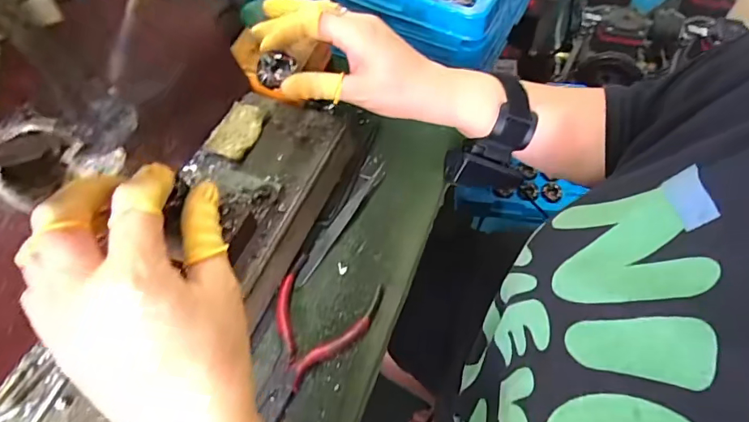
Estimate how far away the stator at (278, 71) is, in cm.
35.1
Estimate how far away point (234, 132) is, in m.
0.360
